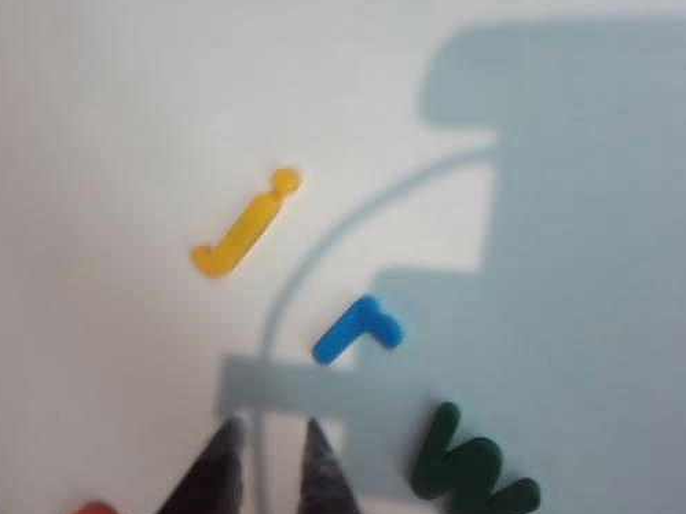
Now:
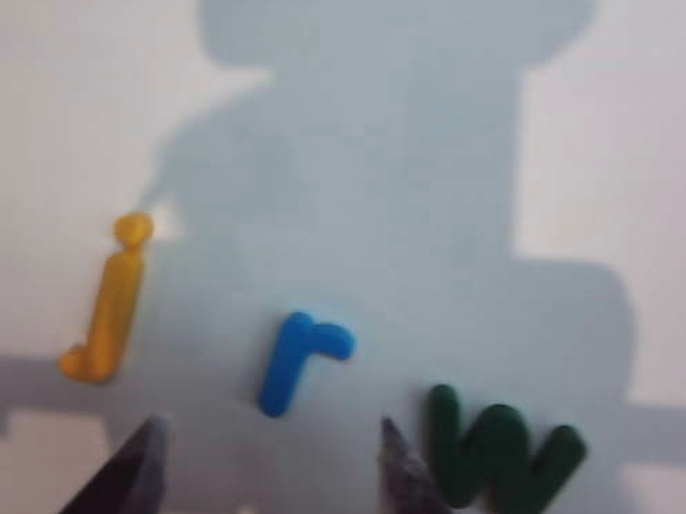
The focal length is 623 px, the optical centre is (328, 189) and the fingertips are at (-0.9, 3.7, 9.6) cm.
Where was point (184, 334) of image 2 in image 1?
[283, 275]
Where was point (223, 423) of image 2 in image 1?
[281, 354]
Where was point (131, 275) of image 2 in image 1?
[267, 214]
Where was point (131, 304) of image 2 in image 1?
[257, 234]
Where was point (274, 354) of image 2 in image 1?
[338, 321]
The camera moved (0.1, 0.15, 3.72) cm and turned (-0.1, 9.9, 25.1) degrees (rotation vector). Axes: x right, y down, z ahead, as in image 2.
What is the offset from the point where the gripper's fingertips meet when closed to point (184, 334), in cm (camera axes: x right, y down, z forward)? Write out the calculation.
Same point in image 1: (283, 275)
Lens distortion: small
Corrected for the turn = (283, 275) rotated by (0.1, -9.9, -25.1) degrees = (218, 311)
Parallax in x = 218 - 184 = 34 px
Pixels from centre = 218 - 328 = -110 px
Depth = (focal length * move right - pixels from centre * move ahead) / parallax = (623 * 0.1 - (-110) * 3.72) / 34 = (62.3 - (-409.2)) / 34 = 471.5 / 34 = 13.9 cm
Right of the camera = (x - centre x) * depth / focal length = (184 - 328) * 13.9 / 623 = -3.2 cm
Down from the camera = (y - centre y) * depth / focal length = (334 - 189) * 13.9 / 623 = 3.2 cm
From the fingertips = (right, down, depth) - fingertips = (-3.2, 3.2, 13.9) - (-0.9, 3.7, 9.6) = (-2.3, -0.5, 4.3) cm
Between the fingers? no
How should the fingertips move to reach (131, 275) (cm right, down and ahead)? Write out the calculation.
Same point in image 1: (267, 214)
Lens distortion: small
Corrected for the turn = (267, 214) rotated by (0.1, -9.9, -25.1) degrees = (176, 262)
Parallax in x = 176 - 131 = 45 px
Pixels from centre = 176 - 328 = -152 px
Depth = (focal length * move right - pixels from centre * move ahead) / parallax = (623 * 0.1 - (-152) * 3.72) / 45 = (62.3 - (-565.44)) / 45 = 627.74 / 45 = 13.9 cm
Right of the camera = (x - centre x) * depth / focal length = (131 - 328) * 13.9 / 623 = -4.4 cm
Down from the camera = (y - centre y) * depth / focal length = (275 - 189) * 13.9 / 623 = 1.9 cm
From the fingertips = (right, down, depth) - fingertips = (-4.4, 1.9, 13.9) - (-0.9, 3.7, 9.6) = (-3.5, -1.8, 4.3) cm
Between the fingers? no
